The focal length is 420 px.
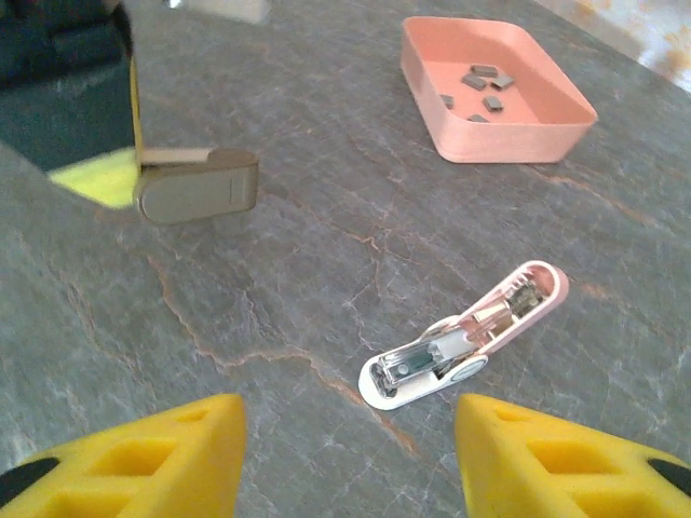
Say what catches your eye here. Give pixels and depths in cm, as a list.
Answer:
- staples [495,105]: 40.0 cm

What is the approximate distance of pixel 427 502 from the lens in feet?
0.63

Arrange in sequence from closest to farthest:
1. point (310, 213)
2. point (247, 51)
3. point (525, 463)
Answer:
1. point (525, 463)
2. point (310, 213)
3. point (247, 51)

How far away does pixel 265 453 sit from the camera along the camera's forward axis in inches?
7.71

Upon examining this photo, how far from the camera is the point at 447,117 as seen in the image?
319 millimetres

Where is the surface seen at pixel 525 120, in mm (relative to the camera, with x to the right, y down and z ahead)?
(166, -128, 398)

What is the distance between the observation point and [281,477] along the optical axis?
0.625 ft

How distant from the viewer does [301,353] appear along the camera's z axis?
229 mm

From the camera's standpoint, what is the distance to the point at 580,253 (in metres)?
0.30

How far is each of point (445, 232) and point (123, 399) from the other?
21.9 cm

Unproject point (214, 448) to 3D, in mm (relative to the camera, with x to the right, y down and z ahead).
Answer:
(-24, 34, 74)

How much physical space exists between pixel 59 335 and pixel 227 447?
0.622 feet

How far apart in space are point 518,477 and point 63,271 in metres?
0.27

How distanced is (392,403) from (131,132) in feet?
0.56

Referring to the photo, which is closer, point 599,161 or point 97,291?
point 97,291

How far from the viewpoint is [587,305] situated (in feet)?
0.89

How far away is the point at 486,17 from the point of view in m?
0.55
